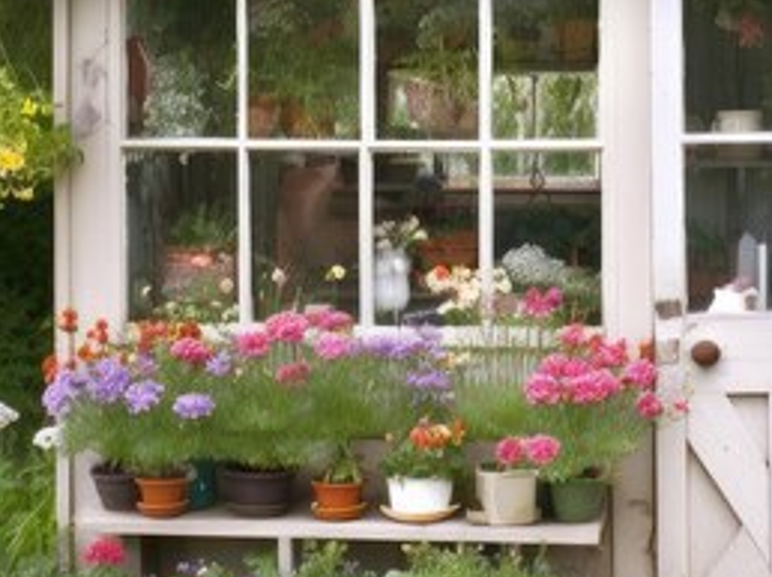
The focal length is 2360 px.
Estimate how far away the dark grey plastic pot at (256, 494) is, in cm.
669.7
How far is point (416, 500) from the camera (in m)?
6.590
